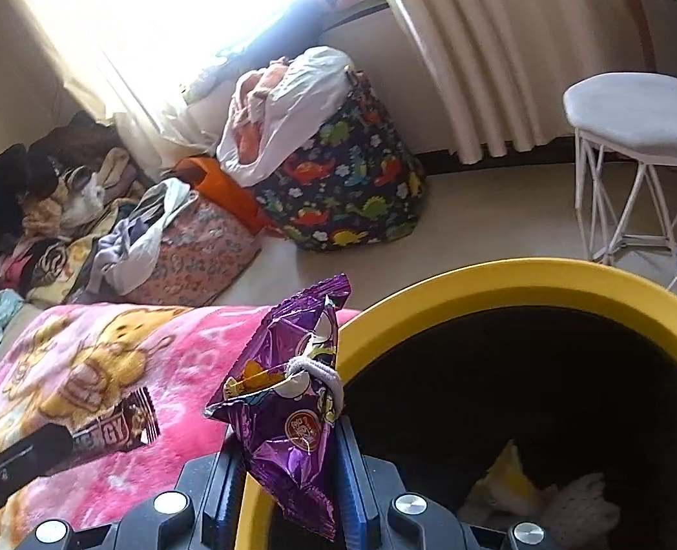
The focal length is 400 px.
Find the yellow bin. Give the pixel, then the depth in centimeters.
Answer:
(615, 293), 17.6 centimeters

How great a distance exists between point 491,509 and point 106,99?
211.2cm

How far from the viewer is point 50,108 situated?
6.535 ft

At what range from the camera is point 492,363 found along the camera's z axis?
233 mm

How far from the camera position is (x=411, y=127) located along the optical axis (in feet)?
4.239

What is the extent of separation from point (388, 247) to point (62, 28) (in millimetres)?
1797

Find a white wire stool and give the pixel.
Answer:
(654, 120)

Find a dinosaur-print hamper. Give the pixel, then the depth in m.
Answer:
(345, 178), 1.089 m

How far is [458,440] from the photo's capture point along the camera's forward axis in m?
0.277

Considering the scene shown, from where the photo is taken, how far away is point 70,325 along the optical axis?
0.586 m

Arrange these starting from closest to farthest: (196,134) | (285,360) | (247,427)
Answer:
(247,427) → (285,360) → (196,134)

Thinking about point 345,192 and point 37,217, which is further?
point 37,217

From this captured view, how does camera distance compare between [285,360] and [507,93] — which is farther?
[507,93]

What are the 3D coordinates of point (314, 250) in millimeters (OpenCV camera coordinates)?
(-80, -84, 1370)

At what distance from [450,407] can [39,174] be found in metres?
1.790

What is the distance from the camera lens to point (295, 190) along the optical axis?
113.4 cm

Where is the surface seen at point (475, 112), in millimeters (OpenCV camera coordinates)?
(412, -489, 1063)

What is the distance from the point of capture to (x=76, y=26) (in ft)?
3.923

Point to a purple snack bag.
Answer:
[292,410]

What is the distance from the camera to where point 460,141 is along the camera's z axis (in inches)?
44.21
